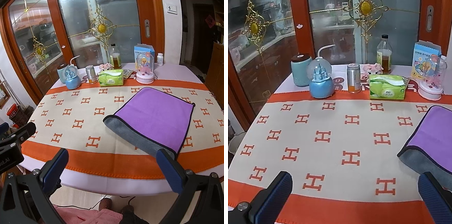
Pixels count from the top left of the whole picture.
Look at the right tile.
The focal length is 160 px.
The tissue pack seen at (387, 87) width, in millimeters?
138 millimeters.
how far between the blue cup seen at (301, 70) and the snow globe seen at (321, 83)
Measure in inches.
6.0 inches.
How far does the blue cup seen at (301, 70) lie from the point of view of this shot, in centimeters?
63.7 centimeters.
